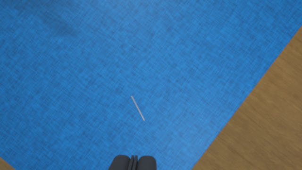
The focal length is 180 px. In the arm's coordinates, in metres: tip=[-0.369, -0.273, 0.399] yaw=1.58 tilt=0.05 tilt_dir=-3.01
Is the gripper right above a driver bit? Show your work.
Driver bit: pixel (138, 107)
Where the gripper would land: (146, 113)
Offset right in the picture ≈ -0.021 m
Offset up in the picture ≈ 0.013 m
Picture right, in the arm's axes = (cos(yaw), sin(yaw)) = (cos(1.58), sin(1.58)) = (-0.009, 1.000)
Picture up, in the arm's axes = (-sin(yaw), cos(yaw)) = (-1.000, -0.009)
Move = offset right × picture right + offset up × picture up = -0.021 × (-0.009, 1.000) + 0.013 × (-1.000, -0.009) = (-0.013, -0.021) m
New position = tip + move = (-0.369, -0.273) + (-0.013, -0.021) = (-0.382, -0.294) m
Length of the move = √((-0.013)² + (-0.021)²) = 0.025 m
Lined up (within 0.02 m)? 0.025 ≥ 0.02, so no
